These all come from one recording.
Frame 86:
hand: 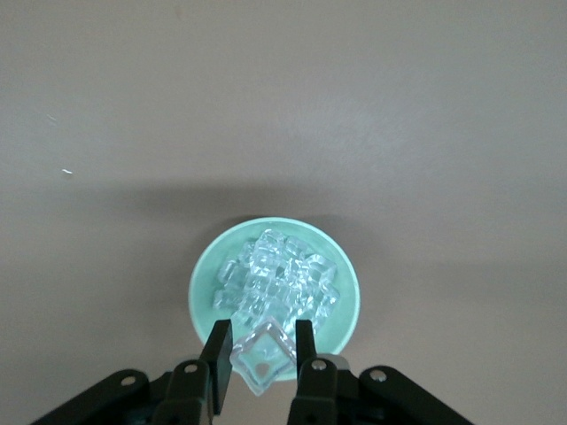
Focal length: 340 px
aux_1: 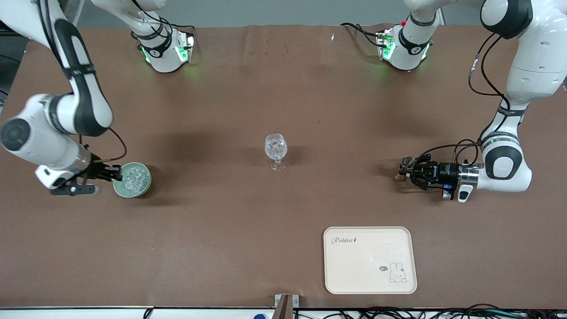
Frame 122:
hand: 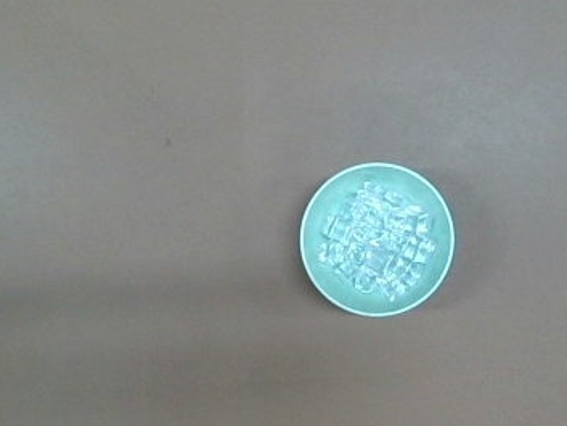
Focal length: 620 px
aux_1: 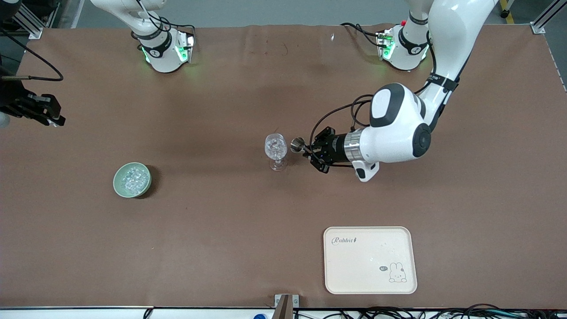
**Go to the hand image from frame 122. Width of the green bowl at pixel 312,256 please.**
roughly 5.5 inches

